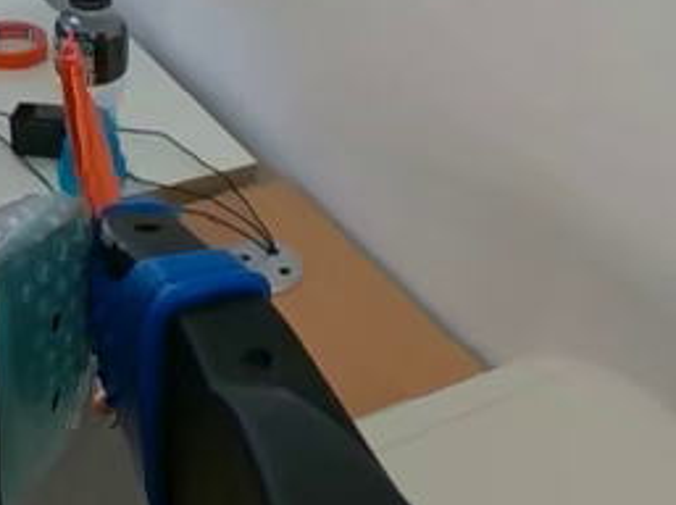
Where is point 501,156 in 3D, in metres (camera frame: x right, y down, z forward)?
(0.126, -0.077, 0.838)

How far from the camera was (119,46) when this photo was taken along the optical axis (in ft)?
3.01

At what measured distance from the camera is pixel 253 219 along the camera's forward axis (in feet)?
3.40

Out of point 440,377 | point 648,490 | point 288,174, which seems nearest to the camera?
point 648,490

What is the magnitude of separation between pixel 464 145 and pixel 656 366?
0.23 metres

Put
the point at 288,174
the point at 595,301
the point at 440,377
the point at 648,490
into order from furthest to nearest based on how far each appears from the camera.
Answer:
the point at 288,174
the point at 440,377
the point at 595,301
the point at 648,490

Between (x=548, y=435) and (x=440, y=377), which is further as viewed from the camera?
(x=440, y=377)

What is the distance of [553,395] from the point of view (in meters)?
0.58

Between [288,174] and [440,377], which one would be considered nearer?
[440,377]

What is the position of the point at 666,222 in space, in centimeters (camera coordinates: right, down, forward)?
(21.9, -2.1, 73.0)

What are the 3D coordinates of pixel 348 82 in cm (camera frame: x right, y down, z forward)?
(0.8, -15.9, 97.2)

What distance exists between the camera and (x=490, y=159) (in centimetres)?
84.7

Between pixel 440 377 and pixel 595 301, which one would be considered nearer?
pixel 595 301

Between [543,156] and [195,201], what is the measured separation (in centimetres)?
39.0

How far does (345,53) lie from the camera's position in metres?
0.96

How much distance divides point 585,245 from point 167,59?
649 millimetres

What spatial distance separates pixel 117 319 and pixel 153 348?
0.037 ft

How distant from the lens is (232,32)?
111.4 cm

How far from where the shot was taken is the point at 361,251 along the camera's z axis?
1.03 meters

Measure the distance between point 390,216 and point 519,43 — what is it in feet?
0.80

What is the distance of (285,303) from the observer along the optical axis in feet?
3.09

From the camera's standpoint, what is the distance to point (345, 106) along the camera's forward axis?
0.98 meters
